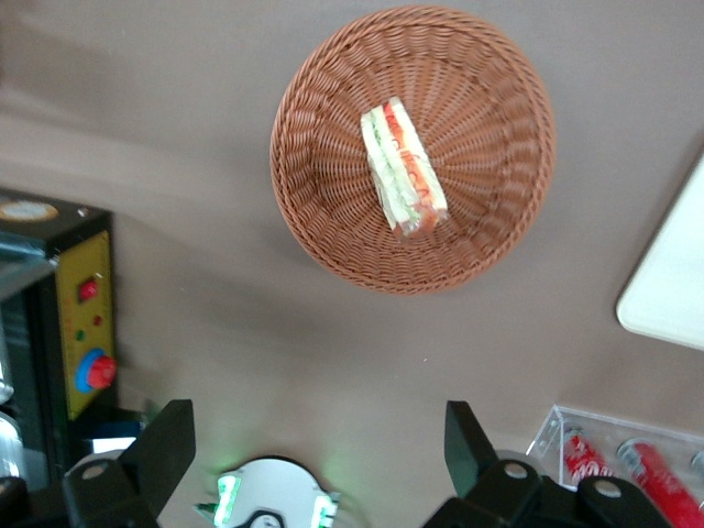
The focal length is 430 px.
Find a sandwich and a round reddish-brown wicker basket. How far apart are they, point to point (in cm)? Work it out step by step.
Sandwich: pixel (404, 167), depth: about 40.6 cm
Round reddish-brown wicker basket: pixel (320, 220), depth: about 50.2 cm
Offset across the image: about 9.6 cm
Depth offset = 50.2 - 40.6 = 9.6 cm
Straight-line distance = sqrt(offset across the image^2 + depth offset^2) = sqrt(9.6^2 + 9.6^2) = 13.6 cm
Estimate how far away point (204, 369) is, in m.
0.633
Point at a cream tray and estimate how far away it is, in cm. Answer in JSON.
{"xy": [671, 286], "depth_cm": 53.3}
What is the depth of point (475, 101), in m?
0.456
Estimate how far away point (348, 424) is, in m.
0.659
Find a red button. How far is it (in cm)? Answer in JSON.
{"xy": [97, 320], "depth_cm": 54.9}
